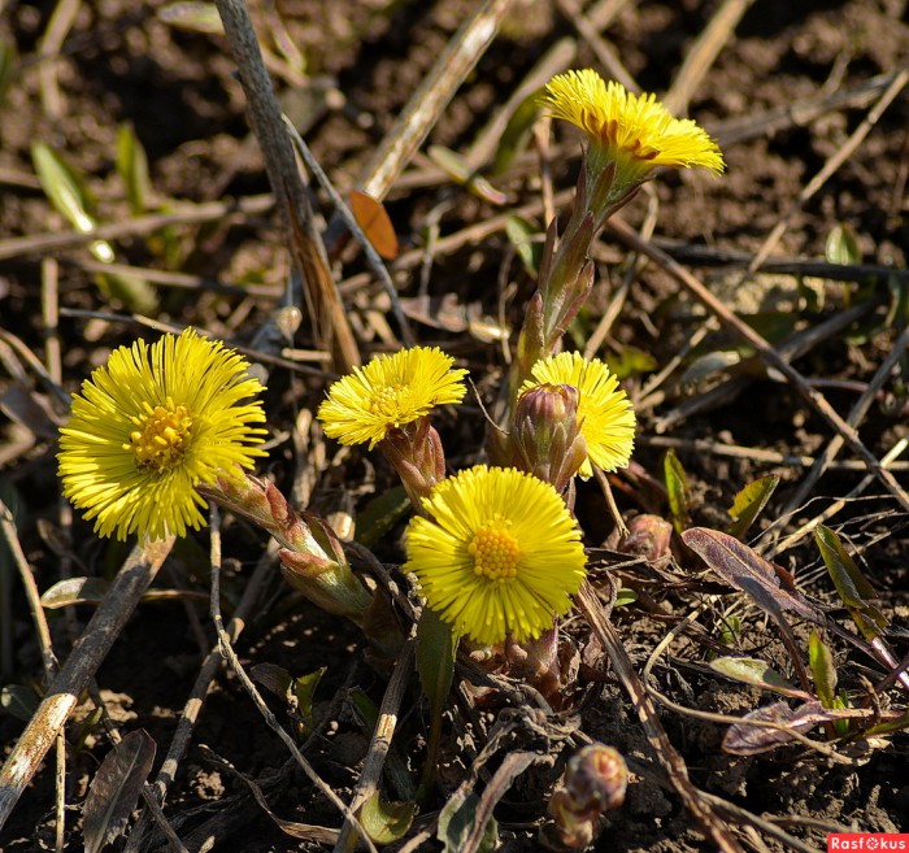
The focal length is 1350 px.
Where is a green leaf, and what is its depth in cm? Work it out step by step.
Location: (434, 679)
Edge pixels: (425, 795), (435, 612)
Apparent size = sqrt((435 - 425)^2 + (795 - 612)^2) = 183 px
True size: about 2.4 cm
Depth = focal length * true size / apparent size = 1350 * 2.4 / 183 = 17.7 cm
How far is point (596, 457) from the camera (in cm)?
18.3
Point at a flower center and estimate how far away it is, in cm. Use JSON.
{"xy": [160, 435], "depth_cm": 17.9}
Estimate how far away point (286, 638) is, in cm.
21.0
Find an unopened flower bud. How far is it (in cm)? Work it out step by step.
Location: (549, 434)
Edge pixels: (544, 384), (556, 490)
Apparent size = sqrt((556 - 544)^2 + (490 - 384)^2) = 107 px
True size: about 1.4 cm
Depth = focal length * true size / apparent size = 1350 * 1.4 / 107 = 17.7 cm
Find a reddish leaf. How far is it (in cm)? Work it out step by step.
Location: (784, 718)
Edge pixels: (723, 740), (870, 709)
Apparent size = sqrt((870 - 723)^2 + (740 - 709)^2) = 150 px
True size: about 1.9 cm
Depth = focal length * true size / apparent size = 1350 * 1.9 / 150 = 17.1 cm
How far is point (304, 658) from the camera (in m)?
0.20
